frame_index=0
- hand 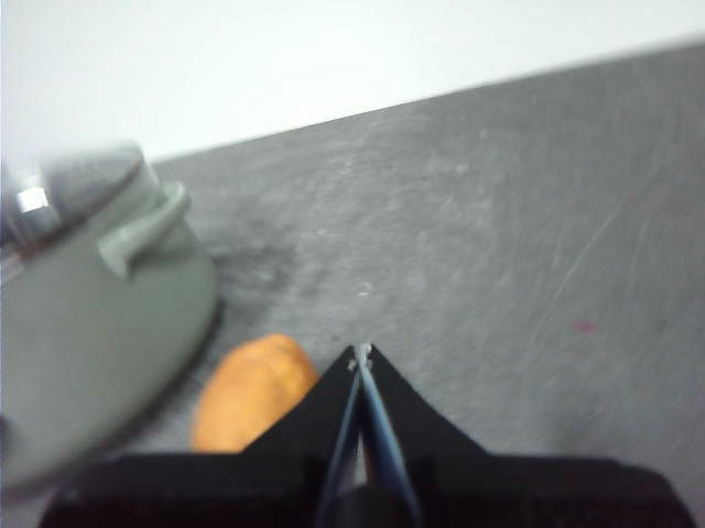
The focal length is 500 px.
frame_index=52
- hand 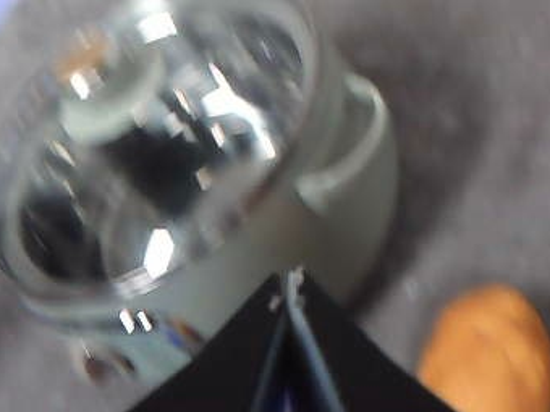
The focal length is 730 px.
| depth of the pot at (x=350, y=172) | 35.9 centimeters |
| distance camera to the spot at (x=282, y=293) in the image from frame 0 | 42.2 centimeters |
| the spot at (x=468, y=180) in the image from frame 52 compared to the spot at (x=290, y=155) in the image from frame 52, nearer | The spot at (x=290, y=155) in the image from frame 52 |
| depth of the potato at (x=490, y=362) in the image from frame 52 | 34.6 centimeters |
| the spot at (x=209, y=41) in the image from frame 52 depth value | 48.3 centimeters |
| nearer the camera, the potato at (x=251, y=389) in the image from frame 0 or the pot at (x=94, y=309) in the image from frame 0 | The potato |
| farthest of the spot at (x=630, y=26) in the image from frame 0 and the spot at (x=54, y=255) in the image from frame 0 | The spot at (x=630, y=26) in the image from frame 0 |
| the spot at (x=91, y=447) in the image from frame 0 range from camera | 31.3 centimeters |
